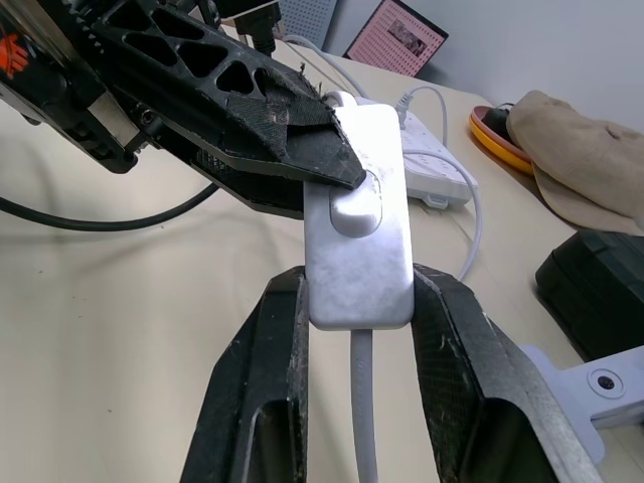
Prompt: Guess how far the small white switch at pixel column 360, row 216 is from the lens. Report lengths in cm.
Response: 9.1 cm.

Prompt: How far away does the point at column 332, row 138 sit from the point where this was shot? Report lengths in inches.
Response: 3.8 in.

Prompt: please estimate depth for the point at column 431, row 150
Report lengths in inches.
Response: 15.4 in.

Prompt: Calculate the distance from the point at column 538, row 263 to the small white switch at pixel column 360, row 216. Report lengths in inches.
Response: 14.2 in.

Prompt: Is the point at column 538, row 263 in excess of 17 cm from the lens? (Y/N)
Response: Y.

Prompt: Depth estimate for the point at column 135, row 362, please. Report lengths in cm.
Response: 17.9 cm.

